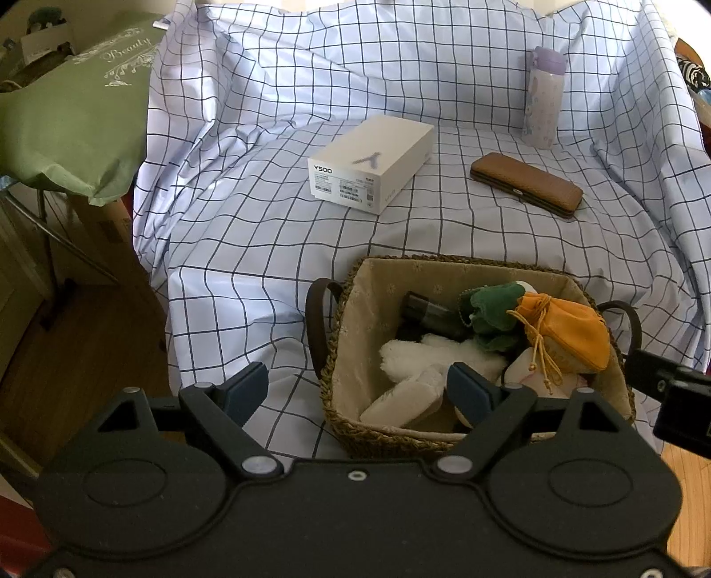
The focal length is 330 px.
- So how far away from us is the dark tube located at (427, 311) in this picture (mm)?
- 299 millimetres.
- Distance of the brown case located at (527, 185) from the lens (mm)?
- About 355 millimetres.
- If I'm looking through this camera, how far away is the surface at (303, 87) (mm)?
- Somewhere near 519 millimetres.
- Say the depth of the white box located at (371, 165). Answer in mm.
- 330 millimetres from the camera.
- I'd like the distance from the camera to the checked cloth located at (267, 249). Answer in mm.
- About 334 millimetres.
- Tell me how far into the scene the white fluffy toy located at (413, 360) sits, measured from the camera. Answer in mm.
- 266 millimetres, roughly.
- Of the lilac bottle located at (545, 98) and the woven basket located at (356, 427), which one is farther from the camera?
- The farther one is the lilac bottle.
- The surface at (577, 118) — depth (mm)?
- About 464 millimetres.
